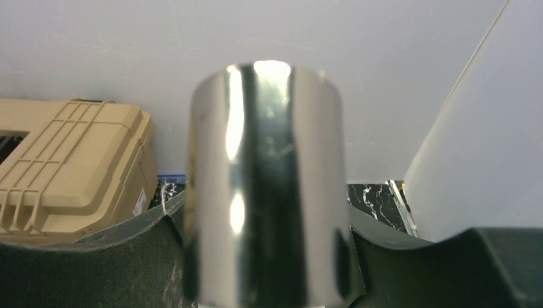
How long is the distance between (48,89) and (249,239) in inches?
22.85

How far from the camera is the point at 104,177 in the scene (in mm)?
364

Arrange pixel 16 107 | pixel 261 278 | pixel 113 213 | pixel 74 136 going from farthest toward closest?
pixel 16 107 → pixel 74 136 → pixel 113 213 → pixel 261 278

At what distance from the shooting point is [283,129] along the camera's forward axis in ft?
0.323

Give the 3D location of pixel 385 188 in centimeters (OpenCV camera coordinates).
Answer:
(27.5, 7.8, 67.3)

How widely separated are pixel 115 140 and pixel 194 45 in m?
0.193

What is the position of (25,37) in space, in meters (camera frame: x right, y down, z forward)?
(-0.386, -0.186, 0.430)

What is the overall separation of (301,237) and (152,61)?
18.48 inches

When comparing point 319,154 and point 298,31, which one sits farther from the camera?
point 298,31

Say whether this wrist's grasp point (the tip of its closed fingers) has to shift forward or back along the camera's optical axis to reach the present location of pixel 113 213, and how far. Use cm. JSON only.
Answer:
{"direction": "forward", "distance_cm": 22.0}

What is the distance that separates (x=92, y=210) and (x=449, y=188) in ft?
1.924

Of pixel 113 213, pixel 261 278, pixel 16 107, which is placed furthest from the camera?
pixel 16 107

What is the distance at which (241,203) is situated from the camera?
0.091 m

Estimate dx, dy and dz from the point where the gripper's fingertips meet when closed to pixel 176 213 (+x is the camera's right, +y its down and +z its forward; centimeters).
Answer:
(-2.7, 0.3, -4.8)

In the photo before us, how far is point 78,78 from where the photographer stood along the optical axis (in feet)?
1.572

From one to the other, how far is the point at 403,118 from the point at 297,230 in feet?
1.795

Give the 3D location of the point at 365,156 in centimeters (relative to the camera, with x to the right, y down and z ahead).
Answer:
(21.4, 0.0, 63.3)

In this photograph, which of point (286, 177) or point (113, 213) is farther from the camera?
point (113, 213)

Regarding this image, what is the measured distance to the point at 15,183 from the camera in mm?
335

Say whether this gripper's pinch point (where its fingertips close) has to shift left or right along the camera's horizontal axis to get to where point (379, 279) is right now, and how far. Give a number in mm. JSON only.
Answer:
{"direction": "right", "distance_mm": 31}

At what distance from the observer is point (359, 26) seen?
437 millimetres

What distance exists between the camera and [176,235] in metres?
0.100

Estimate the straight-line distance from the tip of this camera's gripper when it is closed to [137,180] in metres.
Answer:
0.398

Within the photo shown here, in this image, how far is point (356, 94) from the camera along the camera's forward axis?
0.519 meters

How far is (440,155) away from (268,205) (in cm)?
56.6

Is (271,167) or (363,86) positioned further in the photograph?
(363,86)

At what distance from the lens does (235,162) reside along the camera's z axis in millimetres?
96
